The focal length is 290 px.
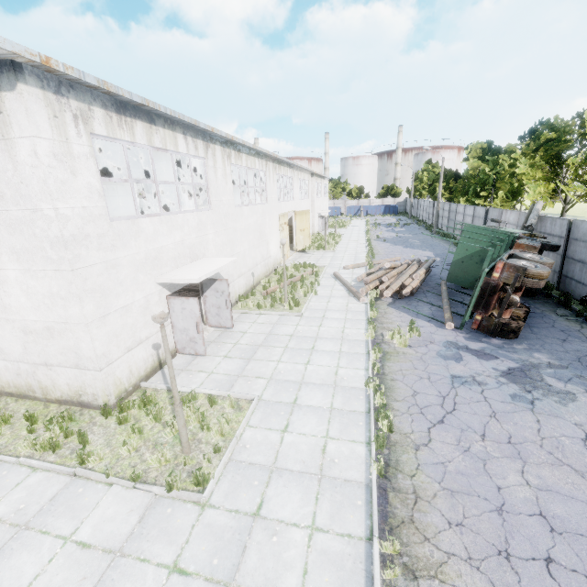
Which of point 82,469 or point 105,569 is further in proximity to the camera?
point 82,469

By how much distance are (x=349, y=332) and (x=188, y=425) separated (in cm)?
694

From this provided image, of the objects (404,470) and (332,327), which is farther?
(332,327)

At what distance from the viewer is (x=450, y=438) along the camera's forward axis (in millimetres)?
6664

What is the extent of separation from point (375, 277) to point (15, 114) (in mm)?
14819

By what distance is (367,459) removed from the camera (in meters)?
6.22

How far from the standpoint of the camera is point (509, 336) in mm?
10711

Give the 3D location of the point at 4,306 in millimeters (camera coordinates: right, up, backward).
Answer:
(-7487, -344, -7594)

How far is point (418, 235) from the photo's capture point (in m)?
37.0

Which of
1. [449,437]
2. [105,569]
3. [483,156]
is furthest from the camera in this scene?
[483,156]

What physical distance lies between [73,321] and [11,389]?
3.89 meters

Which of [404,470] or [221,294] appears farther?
[221,294]

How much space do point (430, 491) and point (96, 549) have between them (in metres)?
5.87

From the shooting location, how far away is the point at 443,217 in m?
38.8

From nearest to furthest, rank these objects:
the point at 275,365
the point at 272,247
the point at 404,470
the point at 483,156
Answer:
the point at 404,470
the point at 275,365
the point at 272,247
the point at 483,156

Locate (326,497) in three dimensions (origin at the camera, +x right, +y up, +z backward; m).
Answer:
(0.63, -3.82, -5.49)

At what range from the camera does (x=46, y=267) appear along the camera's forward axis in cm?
685

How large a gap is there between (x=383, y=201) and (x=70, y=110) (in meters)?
75.9

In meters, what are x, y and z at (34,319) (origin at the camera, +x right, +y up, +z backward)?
(-6.61, -0.67, -7.49)

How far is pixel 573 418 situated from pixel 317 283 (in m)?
12.7

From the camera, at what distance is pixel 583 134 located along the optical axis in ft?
69.6

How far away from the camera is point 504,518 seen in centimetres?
502

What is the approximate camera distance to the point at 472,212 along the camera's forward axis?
93.1 ft
